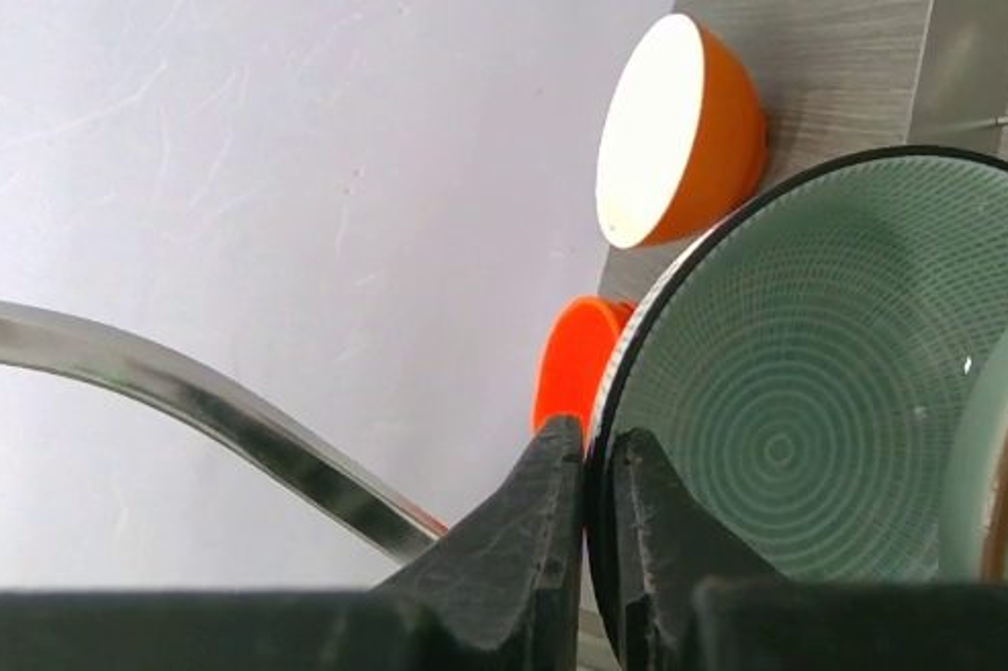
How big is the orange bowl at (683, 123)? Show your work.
Real span ≈ 10.2 cm
Edges: (676, 239), (691, 19)
Span in the image = √((691 - 676)² + (239 - 19)²) = 221 px
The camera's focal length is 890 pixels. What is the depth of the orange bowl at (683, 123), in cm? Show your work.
Distance from the camera = focal length · real span / span in the image = 890 · 10.2 / 221 = 41.1 cm
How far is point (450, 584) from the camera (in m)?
0.08
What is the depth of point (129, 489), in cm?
62.9
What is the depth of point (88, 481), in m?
0.62
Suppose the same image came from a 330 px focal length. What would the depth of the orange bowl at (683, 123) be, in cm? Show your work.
Distance from the camera = focal length · real span / span in the image = 330 · 10.2 / 221 = 15.2 cm
